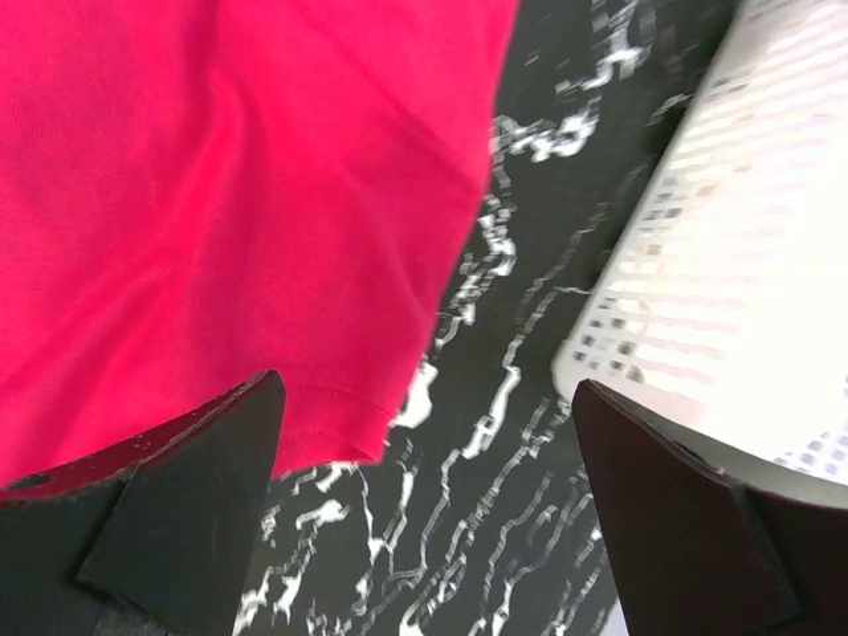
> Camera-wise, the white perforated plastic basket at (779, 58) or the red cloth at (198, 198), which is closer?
The red cloth, I think.
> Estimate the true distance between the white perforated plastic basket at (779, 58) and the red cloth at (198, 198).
Somewhere around 27.5 cm.
